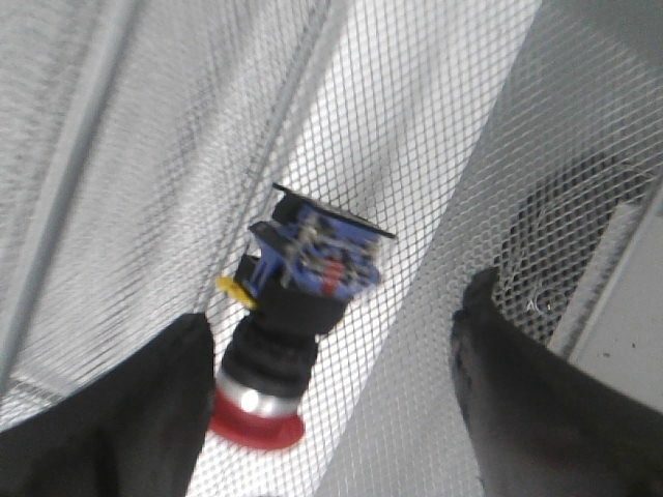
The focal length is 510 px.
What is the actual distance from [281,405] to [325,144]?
145mm

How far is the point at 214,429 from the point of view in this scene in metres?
0.156

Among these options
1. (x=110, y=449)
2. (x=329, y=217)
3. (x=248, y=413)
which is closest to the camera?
(x=110, y=449)

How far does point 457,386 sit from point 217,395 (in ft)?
0.265

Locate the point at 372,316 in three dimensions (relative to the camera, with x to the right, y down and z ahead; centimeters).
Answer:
(2.1, 4.8, 27.1)

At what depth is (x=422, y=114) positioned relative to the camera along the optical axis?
0.847ft

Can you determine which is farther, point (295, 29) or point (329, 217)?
point (295, 29)

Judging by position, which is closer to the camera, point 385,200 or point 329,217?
point 329,217

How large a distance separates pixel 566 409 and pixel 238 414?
107 mm

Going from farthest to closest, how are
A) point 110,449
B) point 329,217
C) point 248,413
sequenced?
point 329,217
point 248,413
point 110,449

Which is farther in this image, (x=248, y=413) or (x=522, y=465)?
(x=248, y=413)

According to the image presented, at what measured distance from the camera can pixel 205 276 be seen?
275 mm

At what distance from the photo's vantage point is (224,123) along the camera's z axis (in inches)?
10.33

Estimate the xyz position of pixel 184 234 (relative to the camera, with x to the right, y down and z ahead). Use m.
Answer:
(-0.078, 0.005, 0.271)

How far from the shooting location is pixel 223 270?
27.3 cm

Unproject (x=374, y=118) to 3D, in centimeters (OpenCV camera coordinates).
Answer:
(2.2, -5.5, 26.0)

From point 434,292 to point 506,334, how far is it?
0.179 m

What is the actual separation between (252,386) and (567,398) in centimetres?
10.1

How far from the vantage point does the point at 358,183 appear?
0.264m

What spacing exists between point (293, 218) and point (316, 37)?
0.122 metres

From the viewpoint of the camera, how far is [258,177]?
0.266m

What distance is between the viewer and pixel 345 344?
0.273 metres

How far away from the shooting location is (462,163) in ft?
0.853
